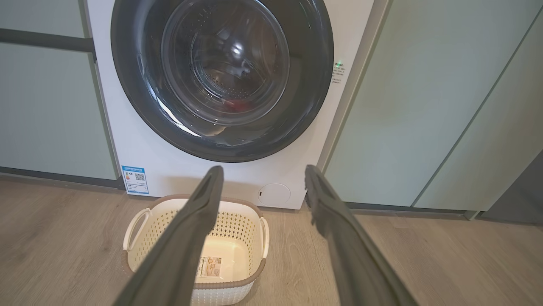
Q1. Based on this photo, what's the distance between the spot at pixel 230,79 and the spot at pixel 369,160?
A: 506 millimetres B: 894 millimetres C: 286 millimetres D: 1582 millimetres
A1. A: 506 millimetres

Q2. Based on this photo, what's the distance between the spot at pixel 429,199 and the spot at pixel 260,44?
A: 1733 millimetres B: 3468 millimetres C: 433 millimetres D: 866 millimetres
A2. D: 866 millimetres

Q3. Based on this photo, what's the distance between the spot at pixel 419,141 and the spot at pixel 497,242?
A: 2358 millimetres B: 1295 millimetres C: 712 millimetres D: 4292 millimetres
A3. C: 712 millimetres

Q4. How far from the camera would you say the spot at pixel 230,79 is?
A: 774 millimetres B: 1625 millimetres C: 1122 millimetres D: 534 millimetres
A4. D: 534 millimetres

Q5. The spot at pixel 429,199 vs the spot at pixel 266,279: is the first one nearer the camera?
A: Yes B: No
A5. B: No

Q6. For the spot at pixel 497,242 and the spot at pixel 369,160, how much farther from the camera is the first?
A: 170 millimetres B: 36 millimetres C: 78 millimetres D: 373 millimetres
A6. A: 170 millimetres

